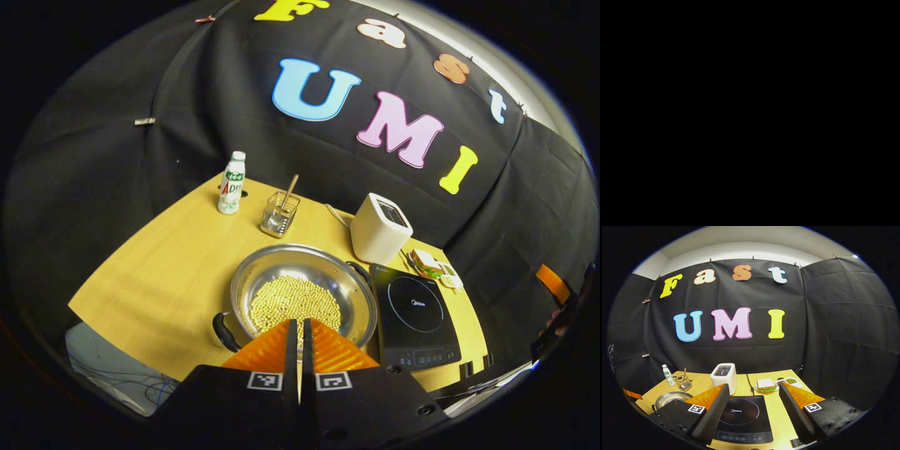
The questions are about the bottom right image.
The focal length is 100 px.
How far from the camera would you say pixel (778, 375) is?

around 71.4 centimeters

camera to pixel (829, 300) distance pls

around 61.1 centimeters

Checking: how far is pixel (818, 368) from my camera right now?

around 77.6 centimeters

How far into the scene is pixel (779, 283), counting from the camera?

around 86.4 centimeters

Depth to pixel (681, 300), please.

around 78.8 centimeters

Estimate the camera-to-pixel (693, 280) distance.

around 77.7 centimeters

